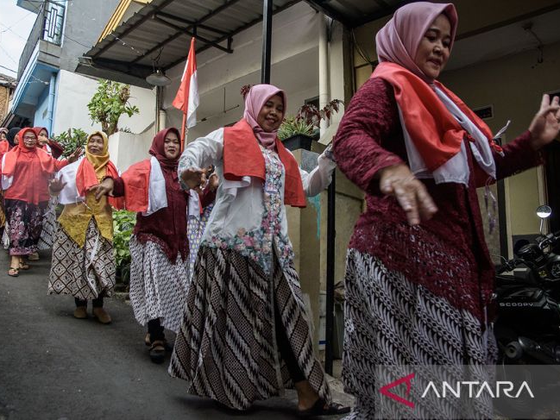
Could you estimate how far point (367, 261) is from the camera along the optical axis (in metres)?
1.52

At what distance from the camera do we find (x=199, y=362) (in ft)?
8.88

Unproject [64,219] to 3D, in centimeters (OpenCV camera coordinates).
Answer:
(-217, 10, 477)

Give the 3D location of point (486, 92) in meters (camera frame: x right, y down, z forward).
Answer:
(2.87, -1.63, 6.63)

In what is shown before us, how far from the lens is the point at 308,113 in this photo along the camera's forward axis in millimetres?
5747

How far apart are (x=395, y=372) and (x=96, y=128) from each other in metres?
13.5

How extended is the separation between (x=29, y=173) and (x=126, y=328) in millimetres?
3134

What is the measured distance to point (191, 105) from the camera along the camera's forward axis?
5.58 m

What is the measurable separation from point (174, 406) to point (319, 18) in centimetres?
560

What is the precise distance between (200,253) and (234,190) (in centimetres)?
47

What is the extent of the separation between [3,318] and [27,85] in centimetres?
1274

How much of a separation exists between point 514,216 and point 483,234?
5323 mm

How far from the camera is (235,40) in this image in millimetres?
8248

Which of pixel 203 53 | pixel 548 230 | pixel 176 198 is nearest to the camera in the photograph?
pixel 176 198

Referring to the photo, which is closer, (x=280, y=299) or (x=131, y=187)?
(x=280, y=299)

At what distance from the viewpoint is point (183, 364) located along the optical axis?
2.82 m

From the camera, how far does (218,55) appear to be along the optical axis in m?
8.61

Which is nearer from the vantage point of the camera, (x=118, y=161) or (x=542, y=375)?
(x=542, y=375)

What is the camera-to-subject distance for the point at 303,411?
271 cm

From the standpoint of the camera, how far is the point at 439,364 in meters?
1.39

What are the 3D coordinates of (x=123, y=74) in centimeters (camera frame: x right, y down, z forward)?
(-312, -271, 948)

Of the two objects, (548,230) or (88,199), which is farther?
(548,230)

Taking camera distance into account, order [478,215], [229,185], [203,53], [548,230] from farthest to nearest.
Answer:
[203,53], [548,230], [229,185], [478,215]
